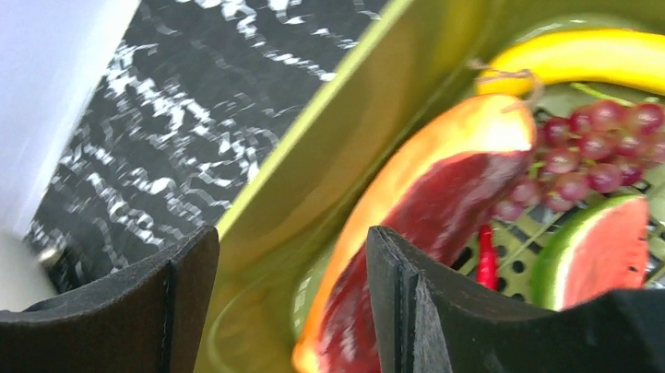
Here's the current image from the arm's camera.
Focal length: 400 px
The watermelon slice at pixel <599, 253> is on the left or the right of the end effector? Right
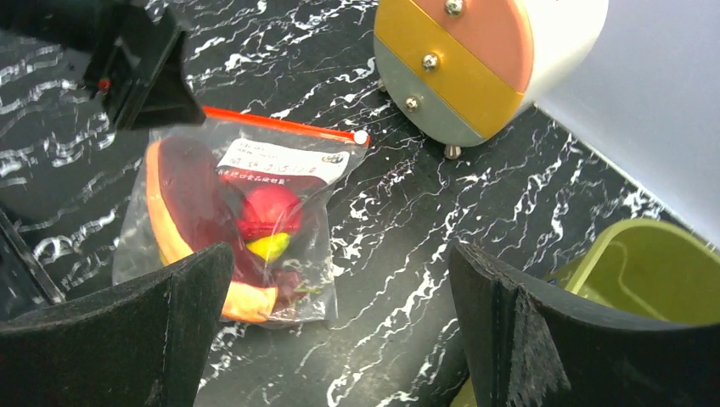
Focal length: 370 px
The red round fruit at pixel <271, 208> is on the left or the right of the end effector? Left
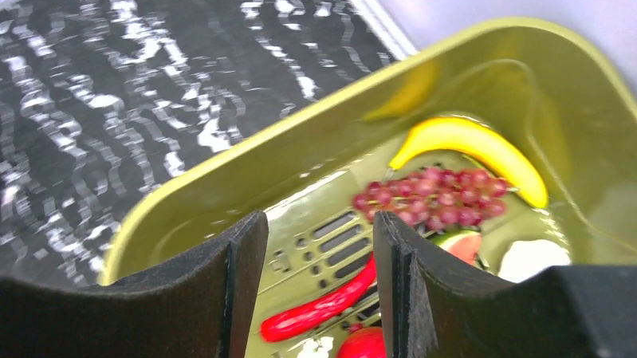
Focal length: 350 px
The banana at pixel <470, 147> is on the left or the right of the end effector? Right
